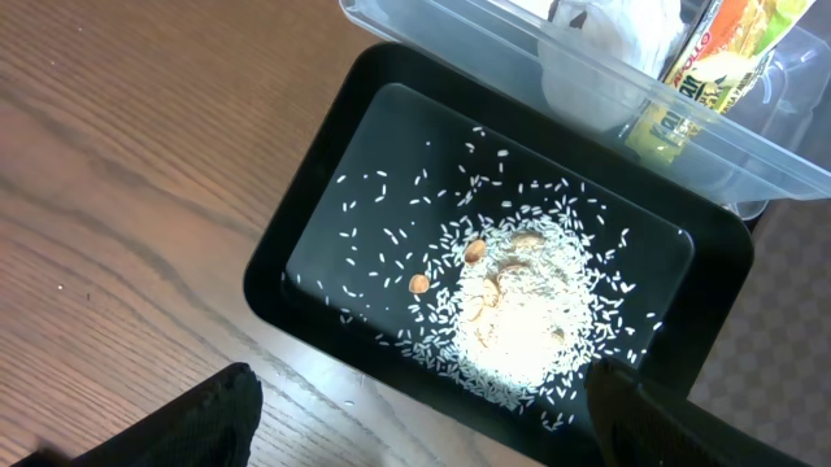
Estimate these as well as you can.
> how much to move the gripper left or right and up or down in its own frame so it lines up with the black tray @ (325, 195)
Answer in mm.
64 mm left and 31 mm down
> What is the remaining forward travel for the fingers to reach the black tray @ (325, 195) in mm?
About 201 mm
